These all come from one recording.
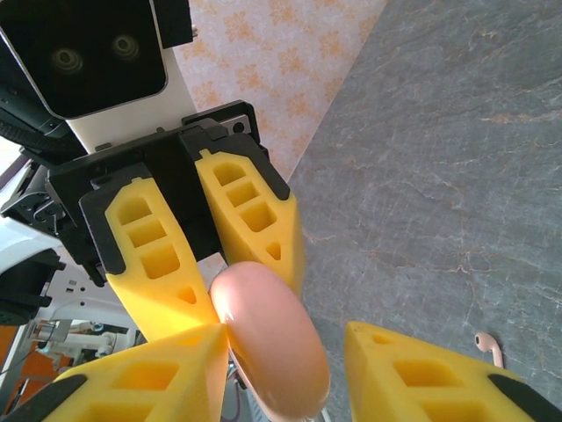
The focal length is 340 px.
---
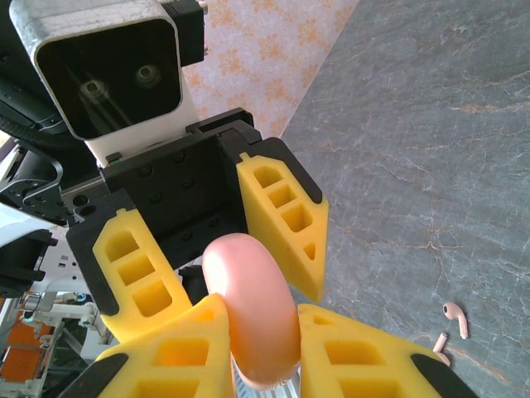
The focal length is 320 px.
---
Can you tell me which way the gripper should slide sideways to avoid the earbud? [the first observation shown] left
